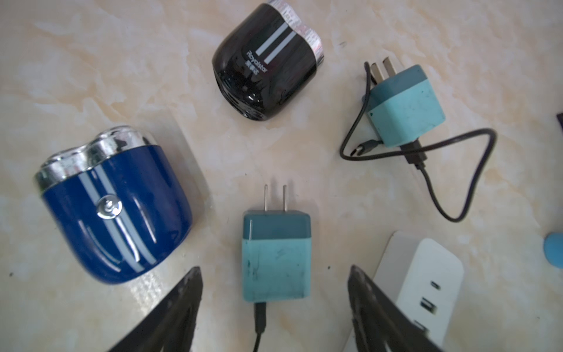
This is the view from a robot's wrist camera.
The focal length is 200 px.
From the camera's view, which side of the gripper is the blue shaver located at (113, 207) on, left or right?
left

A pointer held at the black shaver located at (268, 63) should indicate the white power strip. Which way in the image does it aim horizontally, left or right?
right

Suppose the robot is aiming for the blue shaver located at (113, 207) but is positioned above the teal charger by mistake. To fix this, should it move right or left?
left

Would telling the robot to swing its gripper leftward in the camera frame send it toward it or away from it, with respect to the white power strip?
away from it

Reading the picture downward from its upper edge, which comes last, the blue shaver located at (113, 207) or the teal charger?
the teal charger

